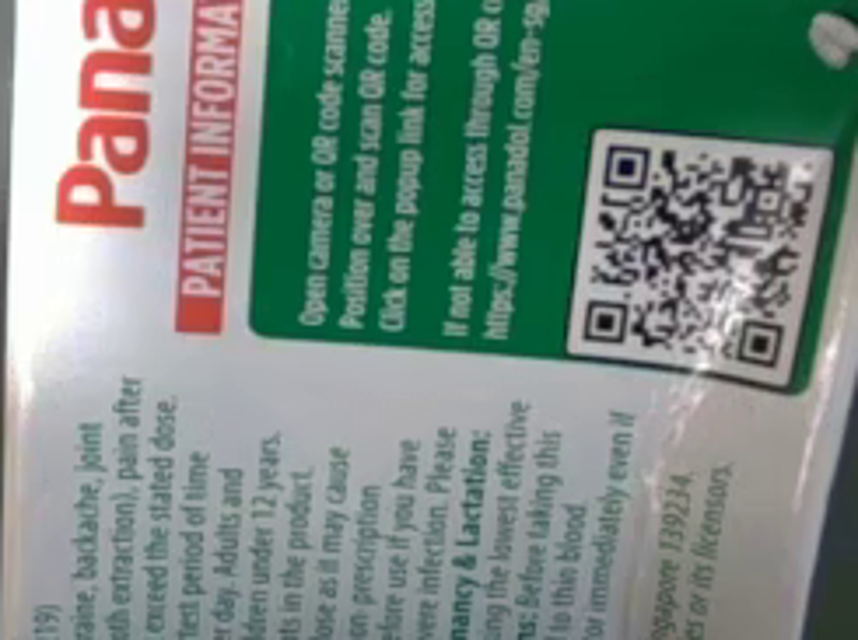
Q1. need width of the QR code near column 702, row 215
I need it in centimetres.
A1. Approximately 1.2 cm.

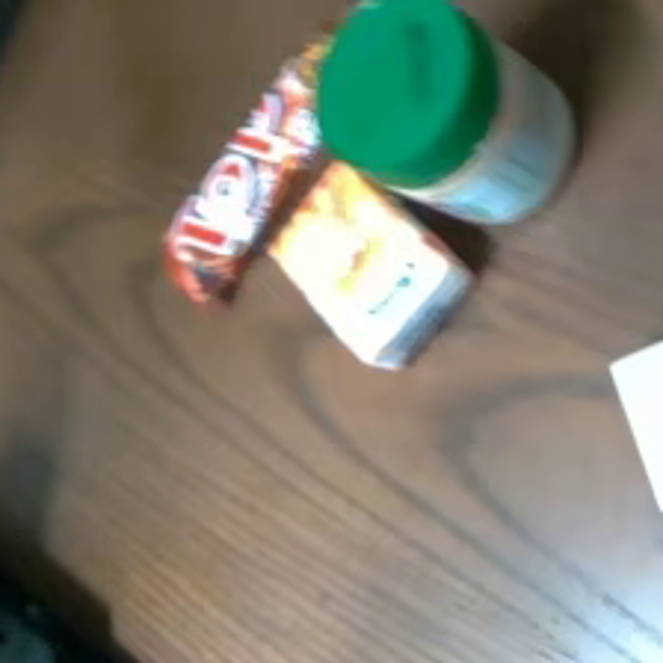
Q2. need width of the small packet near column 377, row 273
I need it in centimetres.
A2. Approximately 5.3 cm.

